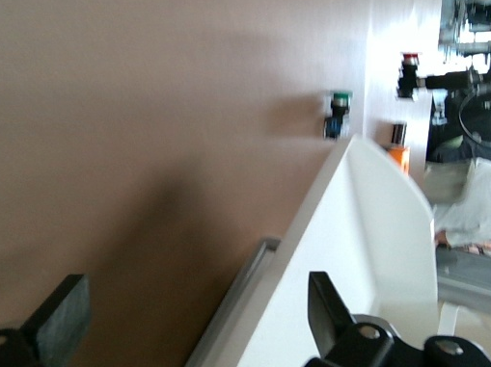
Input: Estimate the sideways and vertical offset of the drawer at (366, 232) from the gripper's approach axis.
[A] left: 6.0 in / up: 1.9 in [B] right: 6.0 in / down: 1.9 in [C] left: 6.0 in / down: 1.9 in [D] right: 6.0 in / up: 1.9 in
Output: B
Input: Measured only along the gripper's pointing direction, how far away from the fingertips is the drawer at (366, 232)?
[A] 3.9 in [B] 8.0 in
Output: B
